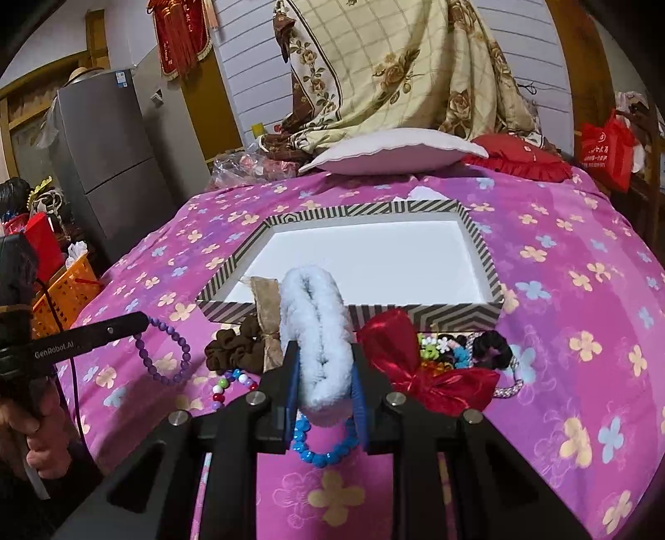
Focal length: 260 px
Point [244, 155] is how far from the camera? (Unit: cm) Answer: Close to 99.4 centimeters.
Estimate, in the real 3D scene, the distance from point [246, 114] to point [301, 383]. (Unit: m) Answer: 1.472 meters or so.
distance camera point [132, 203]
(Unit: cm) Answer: The camera is 111.2 centimeters from point [132, 203].
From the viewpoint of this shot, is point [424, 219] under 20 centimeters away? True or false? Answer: false
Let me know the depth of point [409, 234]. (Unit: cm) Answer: Depth: 34.7 centimeters.
